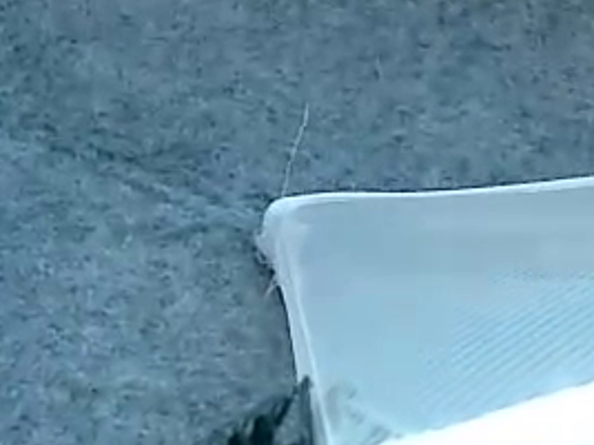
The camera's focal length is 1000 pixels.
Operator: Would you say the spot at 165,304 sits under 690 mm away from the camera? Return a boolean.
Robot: True
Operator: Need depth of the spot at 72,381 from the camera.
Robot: 281 mm.
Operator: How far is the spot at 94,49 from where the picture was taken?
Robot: 313 mm.
